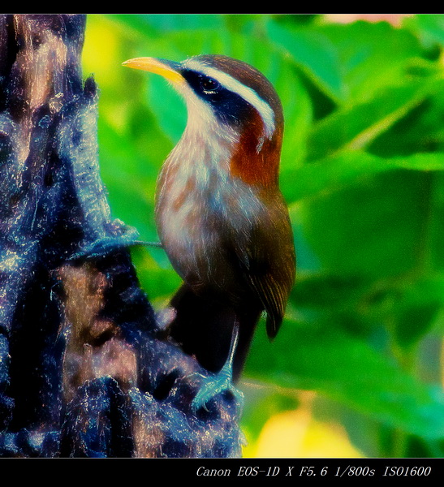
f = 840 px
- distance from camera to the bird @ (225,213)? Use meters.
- Around 0.290 meters.
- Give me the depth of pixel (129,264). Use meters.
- Pixel (129,264) sits about 0.294 meters away.
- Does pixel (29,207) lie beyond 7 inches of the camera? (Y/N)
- Y
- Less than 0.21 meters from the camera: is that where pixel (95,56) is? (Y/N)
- N
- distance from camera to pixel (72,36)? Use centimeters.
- Pixel (72,36) sits about 28.9 centimeters away.
